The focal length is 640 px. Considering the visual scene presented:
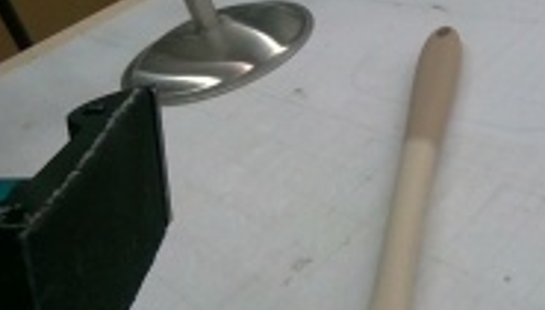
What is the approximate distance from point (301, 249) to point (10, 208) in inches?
8.32

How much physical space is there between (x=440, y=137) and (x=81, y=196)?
0.232 meters

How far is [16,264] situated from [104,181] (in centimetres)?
1.8

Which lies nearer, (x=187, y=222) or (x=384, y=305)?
(x=384, y=305)

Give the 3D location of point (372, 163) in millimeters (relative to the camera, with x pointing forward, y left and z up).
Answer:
(305, -48, -4)

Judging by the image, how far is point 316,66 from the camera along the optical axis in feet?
1.332

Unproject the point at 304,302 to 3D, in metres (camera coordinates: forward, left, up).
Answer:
(0.250, -0.013, -0.056)

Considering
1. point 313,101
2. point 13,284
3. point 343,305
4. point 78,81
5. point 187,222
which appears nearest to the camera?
point 13,284

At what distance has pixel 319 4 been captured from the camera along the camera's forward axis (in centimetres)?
49.0

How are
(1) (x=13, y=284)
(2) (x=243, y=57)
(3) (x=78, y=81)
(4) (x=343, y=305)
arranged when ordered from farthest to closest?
1. (3) (x=78, y=81)
2. (2) (x=243, y=57)
3. (4) (x=343, y=305)
4. (1) (x=13, y=284)

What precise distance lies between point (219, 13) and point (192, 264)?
26.8 centimetres

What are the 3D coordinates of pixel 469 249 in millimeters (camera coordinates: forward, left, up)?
(242, -76, -36)

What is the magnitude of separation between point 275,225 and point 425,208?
6.8cm

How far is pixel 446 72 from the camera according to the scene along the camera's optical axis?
32.0 cm

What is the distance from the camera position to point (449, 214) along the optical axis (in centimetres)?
26.1

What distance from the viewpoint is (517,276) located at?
0.225m

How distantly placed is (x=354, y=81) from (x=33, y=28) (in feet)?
5.960

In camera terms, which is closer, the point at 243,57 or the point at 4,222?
the point at 4,222

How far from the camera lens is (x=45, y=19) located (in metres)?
1.997

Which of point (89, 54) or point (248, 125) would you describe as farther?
point (89, 54)

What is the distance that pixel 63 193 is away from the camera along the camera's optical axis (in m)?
0.073

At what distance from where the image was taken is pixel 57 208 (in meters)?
0.071

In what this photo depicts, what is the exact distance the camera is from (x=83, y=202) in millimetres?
77
